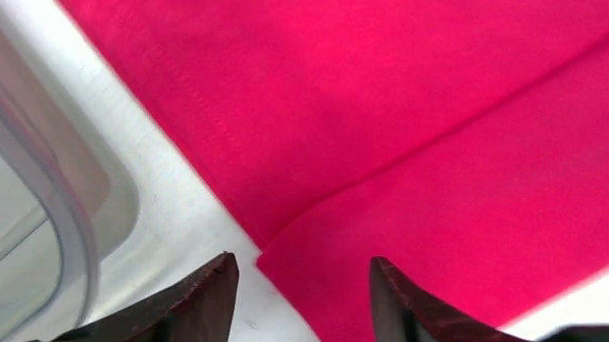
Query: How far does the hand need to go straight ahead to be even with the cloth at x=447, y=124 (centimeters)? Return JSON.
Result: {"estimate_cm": 6.7}
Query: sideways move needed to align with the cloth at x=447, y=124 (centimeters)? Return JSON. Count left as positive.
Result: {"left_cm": -6.5}
